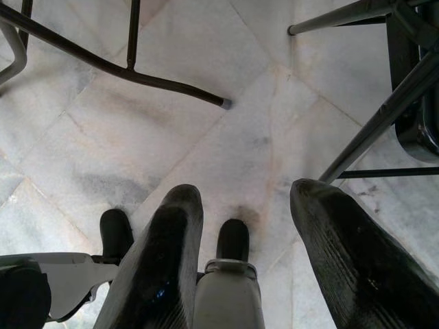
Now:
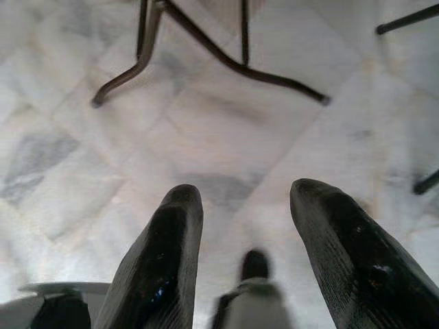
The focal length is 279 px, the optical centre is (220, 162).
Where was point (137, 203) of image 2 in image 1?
[35, 203]
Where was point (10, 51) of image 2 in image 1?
out of view
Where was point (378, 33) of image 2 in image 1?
[290, 34]
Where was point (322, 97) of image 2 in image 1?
[223, 102]
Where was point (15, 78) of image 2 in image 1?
out of view
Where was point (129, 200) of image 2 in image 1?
[27, 200]
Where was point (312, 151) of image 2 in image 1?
[209, 156]
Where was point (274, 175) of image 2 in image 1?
[170, 180]
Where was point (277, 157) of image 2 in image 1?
[175, 162]
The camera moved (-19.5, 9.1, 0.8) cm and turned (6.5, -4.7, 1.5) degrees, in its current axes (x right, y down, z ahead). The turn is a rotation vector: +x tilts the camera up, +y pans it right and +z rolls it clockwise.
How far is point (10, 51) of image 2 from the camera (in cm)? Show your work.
Match in image 1: out of view, so can't triangulate
Depth by eye ≈ 89.3 cm
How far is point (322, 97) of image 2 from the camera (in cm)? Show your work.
Match in image 1: (223, 102)
Lens distortion: small
Corrected for the turn = (223, 102) rotated by (-6.5, 4.7, -1.5) degrees = (245, 134)
Shift in x = 245 - 322 = -77 px
Pixels from centre = 245 - 220 = 25 px
Depth = (focal length × move right - pixels from centre × move ahead) / shift = (279 × (-19.5) - 25 × 0.8) / (-77) = (-5440.5 - 20) / (-77) = -5460.5 / (-77) = 70.9 cm
